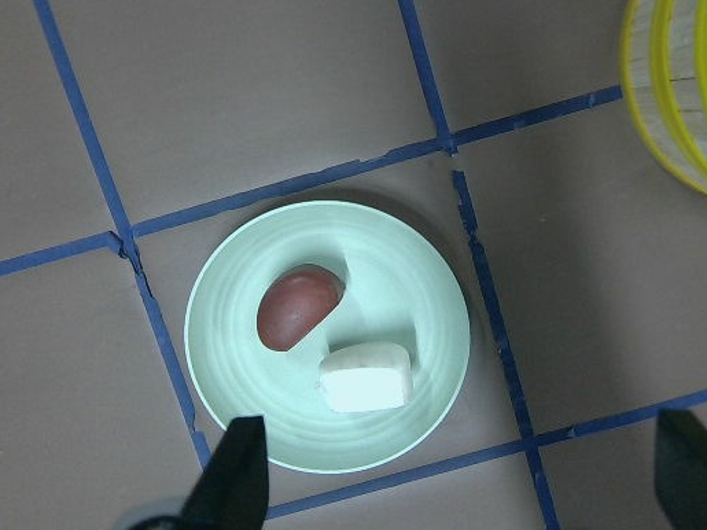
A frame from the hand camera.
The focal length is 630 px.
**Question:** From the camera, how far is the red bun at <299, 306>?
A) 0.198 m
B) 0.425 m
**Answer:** B

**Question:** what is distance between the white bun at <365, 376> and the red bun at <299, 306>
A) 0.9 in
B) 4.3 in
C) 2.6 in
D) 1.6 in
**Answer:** C

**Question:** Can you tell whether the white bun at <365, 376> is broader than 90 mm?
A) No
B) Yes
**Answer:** A

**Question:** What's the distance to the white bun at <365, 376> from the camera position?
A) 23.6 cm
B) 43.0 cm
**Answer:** B

